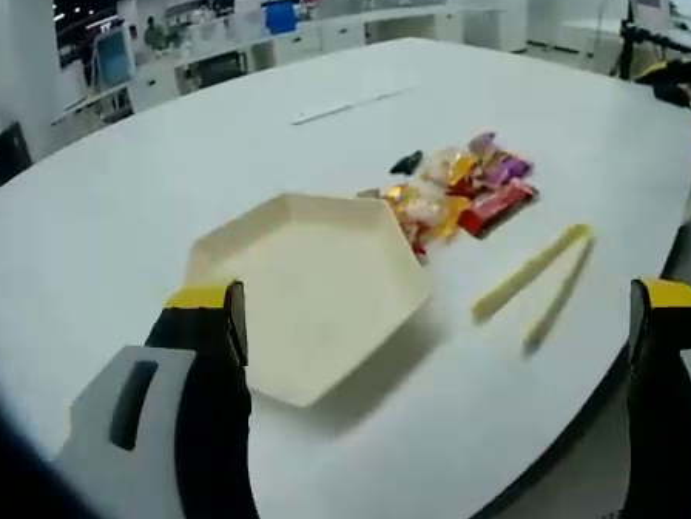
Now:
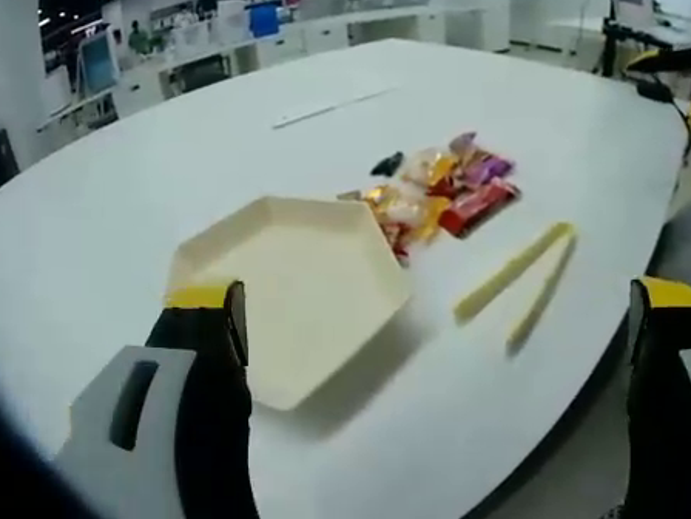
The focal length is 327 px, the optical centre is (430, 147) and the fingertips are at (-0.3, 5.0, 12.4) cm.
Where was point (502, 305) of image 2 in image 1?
[518, 306]
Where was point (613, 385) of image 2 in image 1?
[623, 385]
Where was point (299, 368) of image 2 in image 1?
[315, 366]
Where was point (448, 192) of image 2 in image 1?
[467, 192]
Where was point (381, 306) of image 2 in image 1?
[398, 307]
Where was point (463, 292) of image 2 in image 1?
[481, 292]
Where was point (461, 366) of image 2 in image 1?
[478, 366]
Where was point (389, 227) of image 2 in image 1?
[408, 226]
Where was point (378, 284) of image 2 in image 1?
[396, 284]
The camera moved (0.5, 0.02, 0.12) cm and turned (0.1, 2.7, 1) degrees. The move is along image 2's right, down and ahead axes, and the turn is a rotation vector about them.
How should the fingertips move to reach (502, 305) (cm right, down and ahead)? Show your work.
Match in image 1: (518, 306)
Lens distortion: too large to triangulate
Depth ≈ 22.8 cm
Right of the camera ≈ 5.5 cm
Down from the camera ≈ 12.2 cm
From the fingertips = (right, down, depth) - fingertips = (5.5, 12.2, 22.8) - (-0.3, 5.0, 12.4) = (5.8, 7.2, 10.4) cm
If I closed now, would that point be between the fingertips? no
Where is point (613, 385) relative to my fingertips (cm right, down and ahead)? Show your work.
Match in image 1: (623, 385)
Lens distortion: too large to triangulate
Depth ≈ 15.3 cm
Right of the camera ≈ 12.5 cm
Down from the camera ≈ 16.3 cm
From the fingertips = (right, down, depth) - fingertips = (12.5, 16.3, 15.3) - (-0.3, 5.0, 12.4) = (12.8, 11.3, 2.9) cm
If I closed now, would that point be between the fingertips? no
